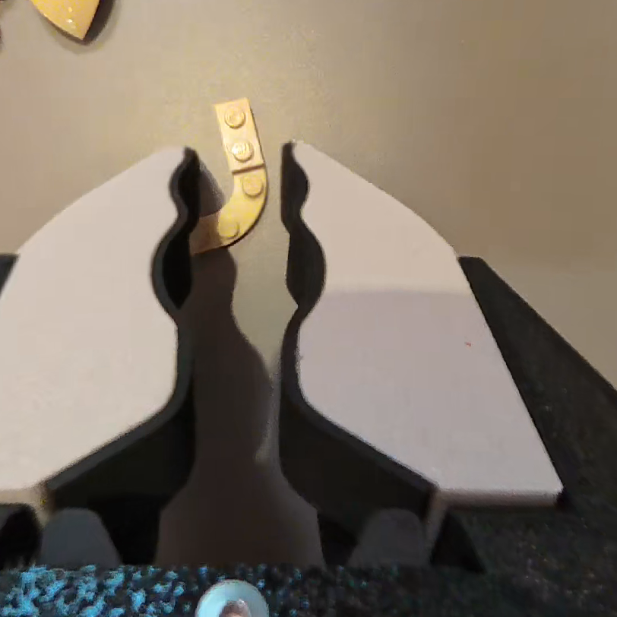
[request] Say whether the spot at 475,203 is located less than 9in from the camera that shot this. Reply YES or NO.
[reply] YES.
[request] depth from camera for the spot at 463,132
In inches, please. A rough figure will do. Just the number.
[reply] 6
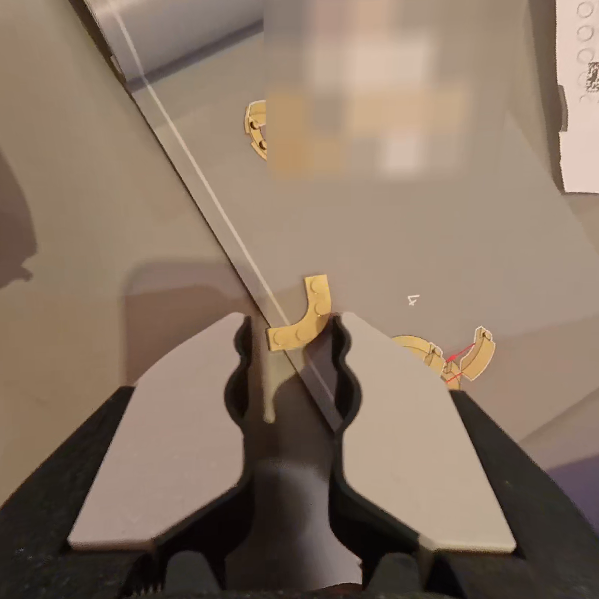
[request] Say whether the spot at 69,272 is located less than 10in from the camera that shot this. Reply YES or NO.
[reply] YES.
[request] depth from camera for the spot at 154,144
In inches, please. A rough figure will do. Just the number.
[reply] 6
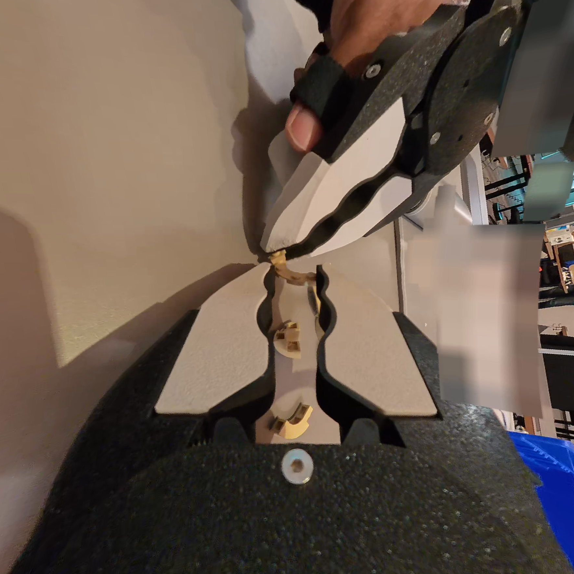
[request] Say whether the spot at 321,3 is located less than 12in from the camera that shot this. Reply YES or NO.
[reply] YES.
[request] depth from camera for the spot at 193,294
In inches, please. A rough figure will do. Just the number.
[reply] 5
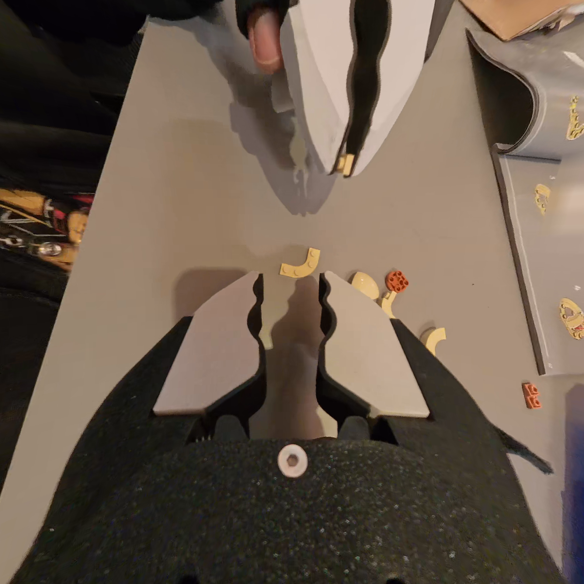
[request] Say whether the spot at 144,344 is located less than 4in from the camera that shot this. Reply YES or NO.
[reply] NO.
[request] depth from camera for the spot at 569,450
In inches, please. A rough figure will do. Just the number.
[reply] 7
